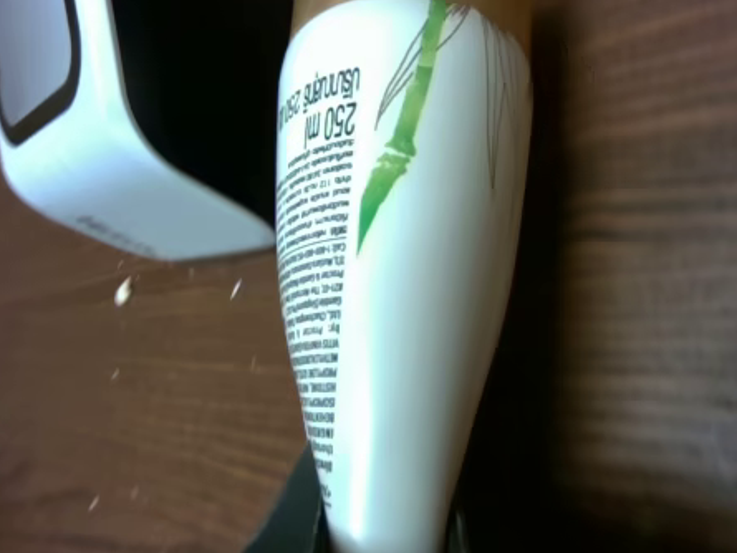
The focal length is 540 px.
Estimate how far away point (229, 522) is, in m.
0.16
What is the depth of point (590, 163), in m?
0.11
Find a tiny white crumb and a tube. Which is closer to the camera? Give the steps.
Tiny white crumb: pixel (121, 297), depth ≈ 24.1 cm
Tube: pixel (404, 85), depth ≈ 7.4 cm
Comparison: 7.4 < 24.1
Answer: tube
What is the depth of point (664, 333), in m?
0.09
